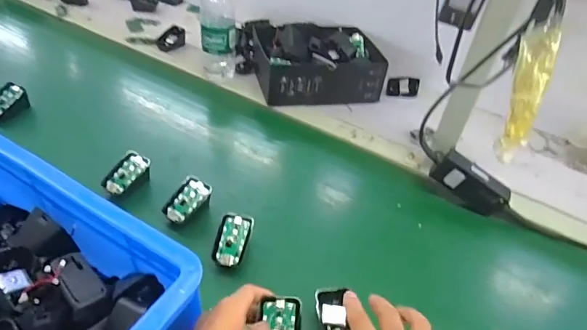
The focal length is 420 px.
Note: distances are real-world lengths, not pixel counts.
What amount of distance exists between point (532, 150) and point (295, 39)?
0.508m

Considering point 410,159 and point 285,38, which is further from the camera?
point 285,38

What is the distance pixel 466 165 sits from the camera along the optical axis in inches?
24.78

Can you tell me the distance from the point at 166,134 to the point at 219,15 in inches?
9.80

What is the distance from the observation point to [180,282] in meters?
0.355

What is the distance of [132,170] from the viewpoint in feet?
2.045

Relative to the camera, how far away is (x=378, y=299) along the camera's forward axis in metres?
0.428

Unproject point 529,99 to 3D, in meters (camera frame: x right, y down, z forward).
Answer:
(0.123, -0.034, 0.217)

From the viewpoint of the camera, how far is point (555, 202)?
726 millimetres

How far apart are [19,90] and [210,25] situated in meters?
0.357

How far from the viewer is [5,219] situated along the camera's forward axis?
549 millimetres

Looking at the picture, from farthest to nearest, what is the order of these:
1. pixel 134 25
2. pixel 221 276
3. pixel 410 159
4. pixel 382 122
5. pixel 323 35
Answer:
pixel 134 25, pixel 323 35, pixel 382 122, pixel 410 159, pixel 221 276

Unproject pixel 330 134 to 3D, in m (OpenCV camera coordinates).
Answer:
(0.070, -0.059, 0.796)

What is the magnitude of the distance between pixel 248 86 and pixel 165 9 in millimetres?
395

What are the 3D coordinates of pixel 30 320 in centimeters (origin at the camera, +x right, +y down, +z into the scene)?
(-22.5, 13.2, 35.5)

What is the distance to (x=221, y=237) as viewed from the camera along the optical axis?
54.8cm

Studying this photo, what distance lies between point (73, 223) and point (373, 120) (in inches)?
22.17

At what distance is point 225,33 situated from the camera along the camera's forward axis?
811mm

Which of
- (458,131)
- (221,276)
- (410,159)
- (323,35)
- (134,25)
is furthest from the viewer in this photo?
(134,25)

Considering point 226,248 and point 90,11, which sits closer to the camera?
point 226,248

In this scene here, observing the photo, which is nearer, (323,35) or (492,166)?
(492,166)

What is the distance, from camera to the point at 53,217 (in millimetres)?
437

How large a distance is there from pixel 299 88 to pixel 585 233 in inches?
21.39
